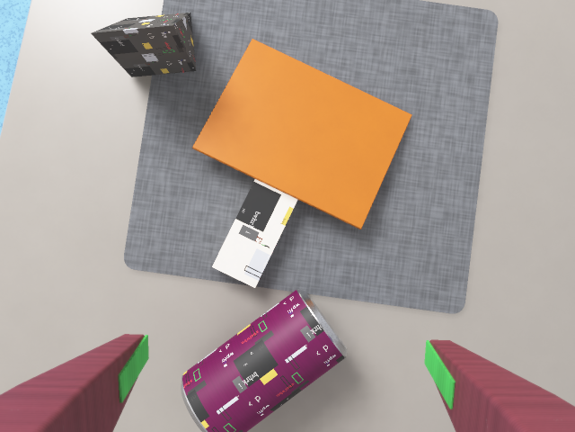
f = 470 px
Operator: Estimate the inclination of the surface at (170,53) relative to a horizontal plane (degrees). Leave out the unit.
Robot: 90
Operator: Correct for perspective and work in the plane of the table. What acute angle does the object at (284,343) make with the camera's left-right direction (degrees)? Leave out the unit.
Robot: 36
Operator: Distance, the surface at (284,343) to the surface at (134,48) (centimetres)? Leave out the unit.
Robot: 25.3
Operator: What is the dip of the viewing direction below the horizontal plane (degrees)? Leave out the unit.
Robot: 87
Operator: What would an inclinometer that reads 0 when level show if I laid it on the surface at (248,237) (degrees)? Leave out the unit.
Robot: 0
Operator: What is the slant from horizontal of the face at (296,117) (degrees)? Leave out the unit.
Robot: 9
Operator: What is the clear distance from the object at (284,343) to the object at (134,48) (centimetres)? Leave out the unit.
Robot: 21.2
